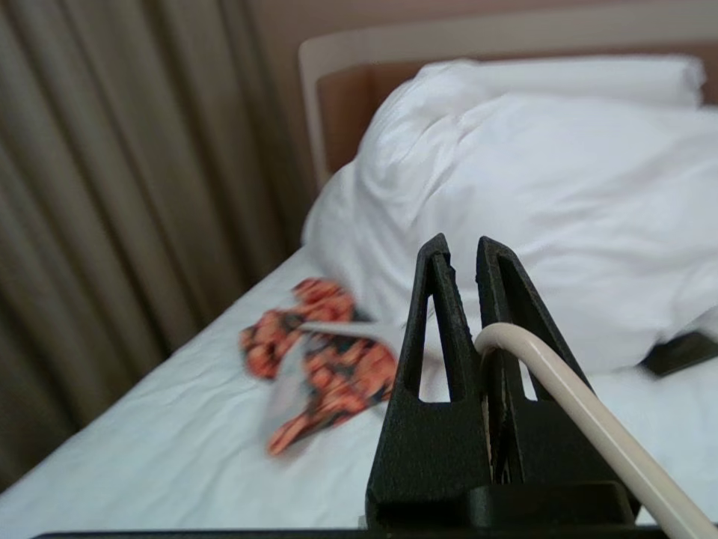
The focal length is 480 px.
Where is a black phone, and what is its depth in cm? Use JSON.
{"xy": [693, 346], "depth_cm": 85.7}
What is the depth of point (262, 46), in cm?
185.7
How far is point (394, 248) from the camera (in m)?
0.943
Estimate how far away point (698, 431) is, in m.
0.744
